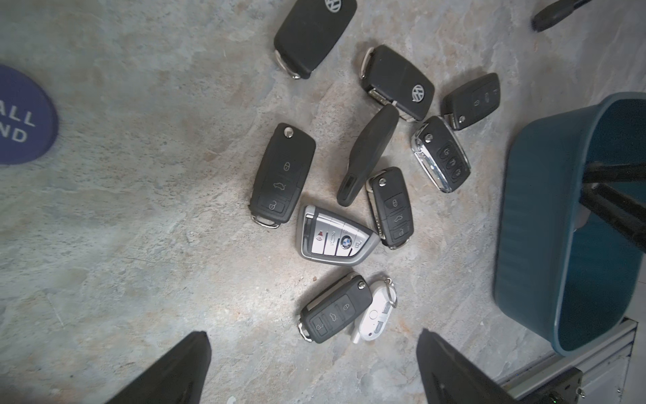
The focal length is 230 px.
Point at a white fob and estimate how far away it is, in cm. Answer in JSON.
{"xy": [371, 322], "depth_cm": 20.8}
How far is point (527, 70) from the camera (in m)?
0.240
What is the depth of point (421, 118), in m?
0.187
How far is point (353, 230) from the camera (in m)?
0.184
